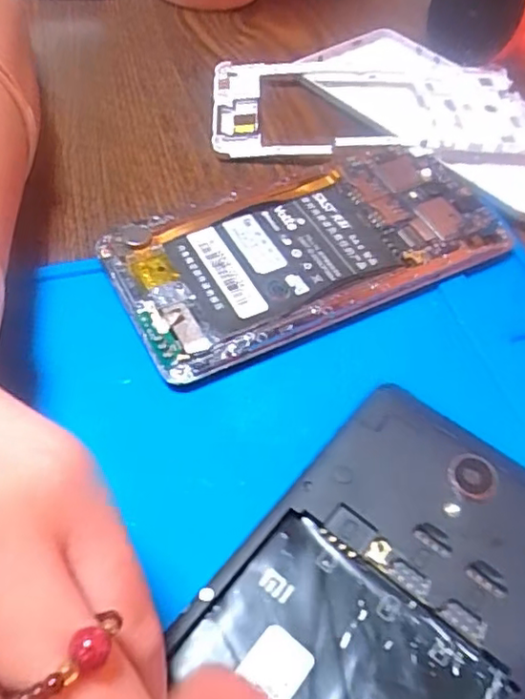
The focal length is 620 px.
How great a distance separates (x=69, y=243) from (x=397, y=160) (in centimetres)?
13.5

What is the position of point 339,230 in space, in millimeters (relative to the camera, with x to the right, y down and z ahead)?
(29, -45, 231)

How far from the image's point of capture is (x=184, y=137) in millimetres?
272

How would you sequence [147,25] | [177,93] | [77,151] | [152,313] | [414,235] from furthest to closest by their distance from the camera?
[147,25]
[177,93]
[77,151]
[414,235]
[152,313]

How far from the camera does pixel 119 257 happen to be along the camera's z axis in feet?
0.71

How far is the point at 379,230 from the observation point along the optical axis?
228 mm

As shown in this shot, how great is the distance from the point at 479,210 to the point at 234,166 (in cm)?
10.3

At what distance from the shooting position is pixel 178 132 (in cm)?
27.4

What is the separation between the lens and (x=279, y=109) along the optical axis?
28.9 centimetres

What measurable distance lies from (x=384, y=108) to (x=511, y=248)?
11.4 cm

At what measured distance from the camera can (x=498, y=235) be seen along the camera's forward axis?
0.23 metres

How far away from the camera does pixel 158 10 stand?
0.35 meters

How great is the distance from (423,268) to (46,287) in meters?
0.13

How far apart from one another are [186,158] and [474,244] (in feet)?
0.41

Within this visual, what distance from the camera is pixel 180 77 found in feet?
1.00

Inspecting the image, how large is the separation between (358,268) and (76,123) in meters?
0.15

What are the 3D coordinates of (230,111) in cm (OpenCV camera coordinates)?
(-1.5, -10.9, 28.1)

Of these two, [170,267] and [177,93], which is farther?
[177,93]

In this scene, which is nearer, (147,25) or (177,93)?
(177,93)

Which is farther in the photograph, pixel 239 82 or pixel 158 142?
pixel 239 82

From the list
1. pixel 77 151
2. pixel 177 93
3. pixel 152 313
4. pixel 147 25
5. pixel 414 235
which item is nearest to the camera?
pixel 152 313

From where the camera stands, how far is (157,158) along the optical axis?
0.26 m

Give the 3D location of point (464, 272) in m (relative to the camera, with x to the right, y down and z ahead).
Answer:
(0.074, -0.028, 0.226)
